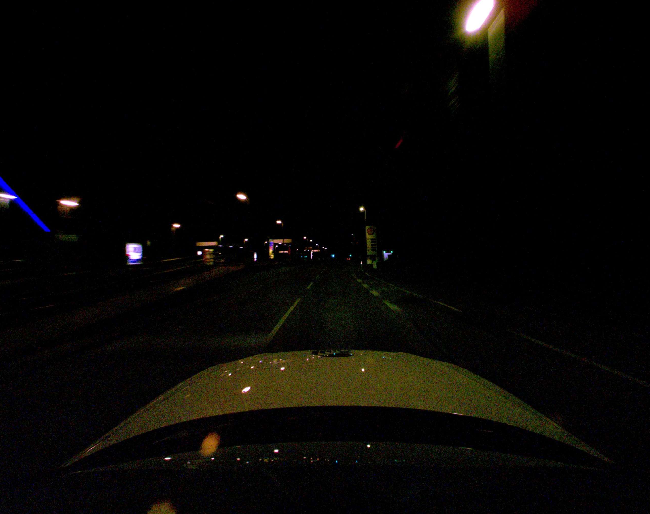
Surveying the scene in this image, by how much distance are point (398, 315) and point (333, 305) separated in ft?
7.24

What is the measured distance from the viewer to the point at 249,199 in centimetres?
1474

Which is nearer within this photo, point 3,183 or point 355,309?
point 355,309

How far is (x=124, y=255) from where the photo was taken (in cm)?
4306

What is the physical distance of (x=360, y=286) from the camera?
12.5 metres

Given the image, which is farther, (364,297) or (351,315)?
(364,297)

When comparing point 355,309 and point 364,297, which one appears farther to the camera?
point 364,297

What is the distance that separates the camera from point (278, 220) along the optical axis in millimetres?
24684

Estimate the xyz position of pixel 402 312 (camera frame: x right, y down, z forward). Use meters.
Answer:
(2.06, 1.43, 6.46)

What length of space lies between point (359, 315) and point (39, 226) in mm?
45484

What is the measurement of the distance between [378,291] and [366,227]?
29.0 metres

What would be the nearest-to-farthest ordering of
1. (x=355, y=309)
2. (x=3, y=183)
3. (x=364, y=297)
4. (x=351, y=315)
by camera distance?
(x=351, y=315), (x=355, y=309), (x=364, y=297), (x=3, y=183)

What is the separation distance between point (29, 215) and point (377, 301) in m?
44.9

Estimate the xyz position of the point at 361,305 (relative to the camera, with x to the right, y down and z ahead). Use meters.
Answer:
(1.14, 1.45, 7.42)

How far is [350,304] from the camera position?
7764mm

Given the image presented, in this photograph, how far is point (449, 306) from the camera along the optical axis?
671cm

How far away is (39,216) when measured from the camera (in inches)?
1477

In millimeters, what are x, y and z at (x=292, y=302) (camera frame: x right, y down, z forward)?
(-1070, 1520, 8478)

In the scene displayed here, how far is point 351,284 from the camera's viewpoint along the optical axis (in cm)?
1389

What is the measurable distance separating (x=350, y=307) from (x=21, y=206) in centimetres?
4431

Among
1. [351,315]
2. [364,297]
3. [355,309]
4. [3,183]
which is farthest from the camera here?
[3,183]

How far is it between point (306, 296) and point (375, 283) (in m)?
5.62

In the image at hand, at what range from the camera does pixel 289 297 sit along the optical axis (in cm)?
940
